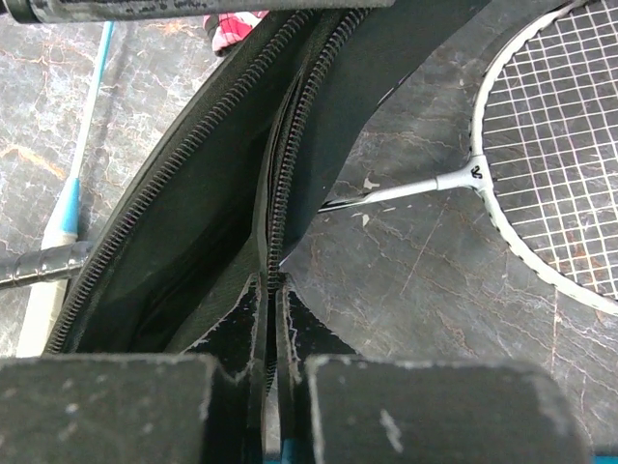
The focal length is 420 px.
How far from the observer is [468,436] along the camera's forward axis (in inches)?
1.24

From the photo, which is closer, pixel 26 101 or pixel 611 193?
pixel 611 193

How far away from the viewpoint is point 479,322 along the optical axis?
262 mm

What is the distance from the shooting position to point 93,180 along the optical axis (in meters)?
0.355

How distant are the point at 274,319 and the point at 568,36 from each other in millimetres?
287

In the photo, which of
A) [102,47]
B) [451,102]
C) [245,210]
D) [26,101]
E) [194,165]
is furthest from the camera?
[26,101]

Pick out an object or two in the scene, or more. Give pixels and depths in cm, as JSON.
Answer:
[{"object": "white-framed racket", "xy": [604, 154], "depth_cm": 26.0}]

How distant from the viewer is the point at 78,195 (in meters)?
0.344

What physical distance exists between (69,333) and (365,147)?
0.225 meters

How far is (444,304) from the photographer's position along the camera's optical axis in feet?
0.882

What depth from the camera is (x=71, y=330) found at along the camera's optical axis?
13.5cm

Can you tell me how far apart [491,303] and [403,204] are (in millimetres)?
82

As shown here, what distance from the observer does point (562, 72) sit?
10.84 inches

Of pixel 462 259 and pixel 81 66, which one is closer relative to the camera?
pixel 462 259

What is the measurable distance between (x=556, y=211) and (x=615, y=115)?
6.7 centimetres

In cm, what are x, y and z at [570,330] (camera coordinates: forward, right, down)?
(25.0, 15.0, 5.7)

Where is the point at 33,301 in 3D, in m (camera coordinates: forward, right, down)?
(0.321, -0.224, 0.056)

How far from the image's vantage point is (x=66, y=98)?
0.382 metres
